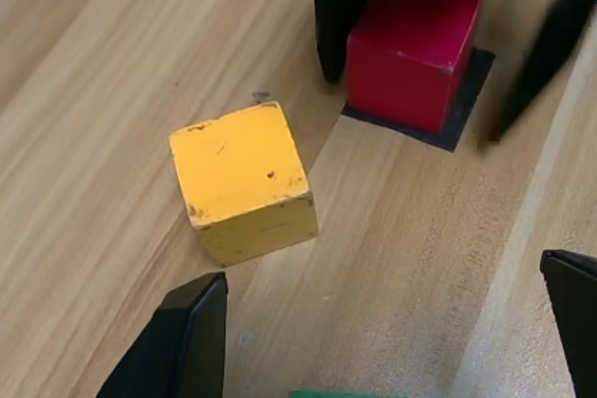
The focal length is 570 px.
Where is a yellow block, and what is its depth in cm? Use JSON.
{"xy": [249, 199], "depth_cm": 18.2}
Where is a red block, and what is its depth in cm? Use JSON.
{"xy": [410, 40], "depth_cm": 20.2}
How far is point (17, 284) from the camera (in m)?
0.216
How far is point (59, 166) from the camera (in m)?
0.235
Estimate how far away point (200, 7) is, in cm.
26.3
